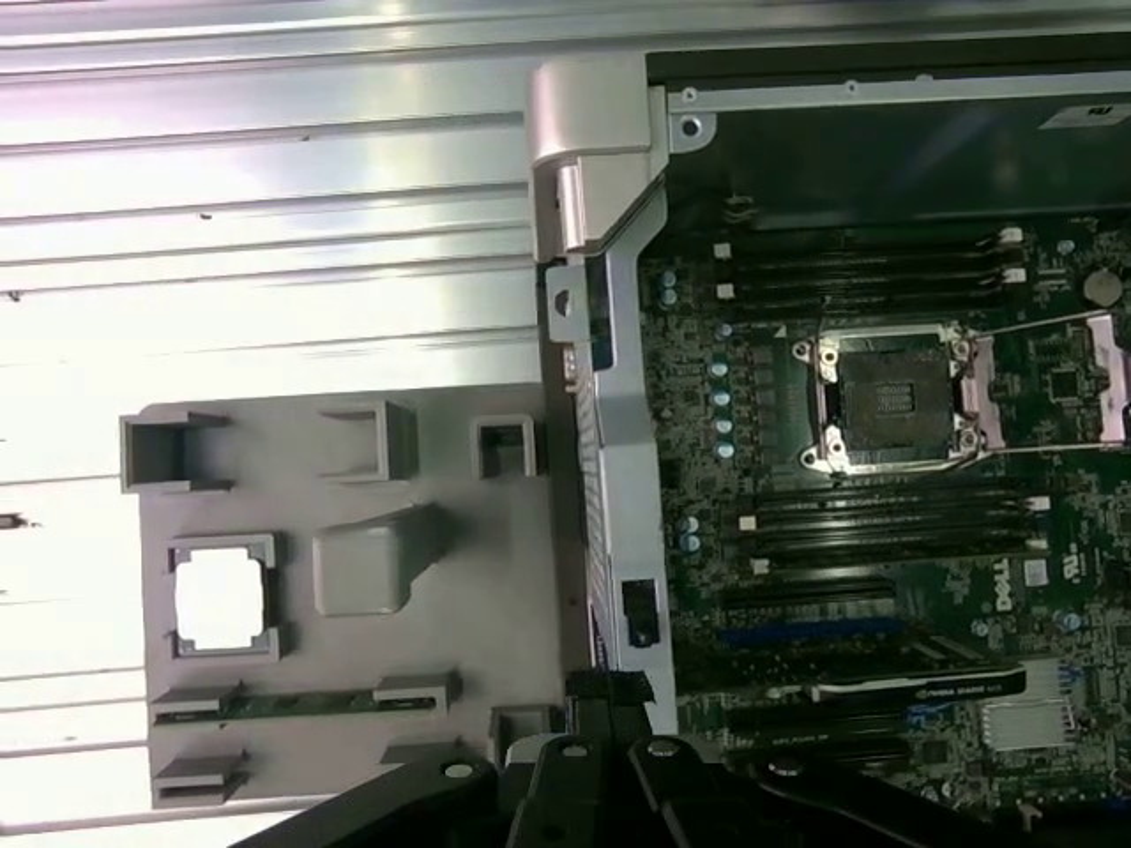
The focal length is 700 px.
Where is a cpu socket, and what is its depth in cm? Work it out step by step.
Location: (889, 410)
Endpoints: (812, 405), (962, 394)
Size in pixels = √((962 - 812)² + (405 - 394)²) = 150 px
Physical size ≈ 7.9 cm
Depth = focal length · physical size / size in pixels = 700 · 7.9 / 150 = 36.9 cm
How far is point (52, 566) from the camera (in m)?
0.367
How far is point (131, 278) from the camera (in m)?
0.373
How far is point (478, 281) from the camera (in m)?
0.377
